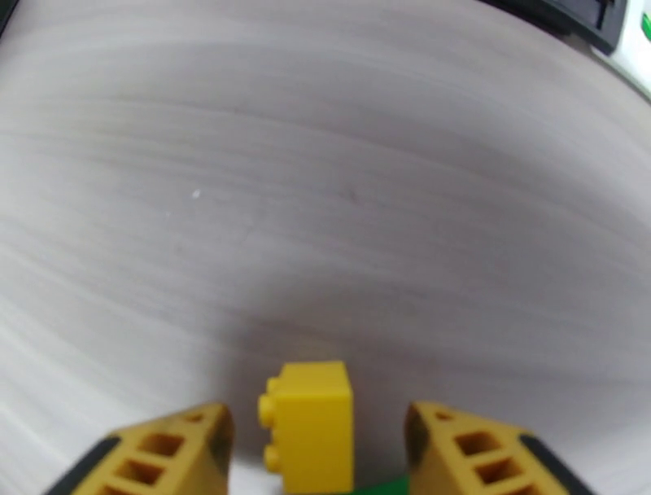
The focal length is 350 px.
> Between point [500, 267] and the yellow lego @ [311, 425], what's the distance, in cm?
The real-world distance between point [500, 267] and the yellow lego @ [311, 425] is approximately 8.4 centimetres.
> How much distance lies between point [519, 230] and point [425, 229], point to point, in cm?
The segment joining point [519, 230] and point [425, 229] has a length of 3.9 centimetres.
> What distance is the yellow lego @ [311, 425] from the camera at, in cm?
The depth of the yellow lego @ [311, 425] is 7.6 centimetres.
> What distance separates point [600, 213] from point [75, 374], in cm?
Straight-line distance, point [600, 213] to point [75, 374]: 24.3 centimetres.
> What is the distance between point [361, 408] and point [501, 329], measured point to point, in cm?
Measured point to point, point [361, 408] and point [501, 329] are 5.8 centimetres apart.
